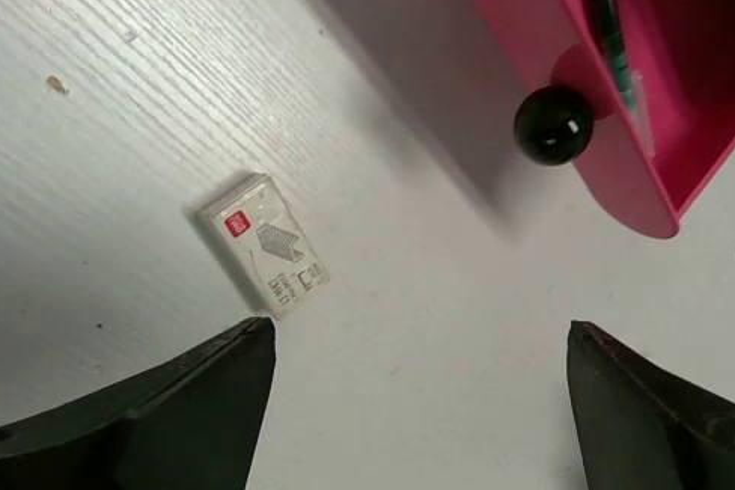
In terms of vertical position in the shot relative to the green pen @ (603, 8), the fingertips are further down.
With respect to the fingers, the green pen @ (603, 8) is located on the right.
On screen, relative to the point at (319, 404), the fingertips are higher.
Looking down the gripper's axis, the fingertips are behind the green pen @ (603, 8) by 156 mm.
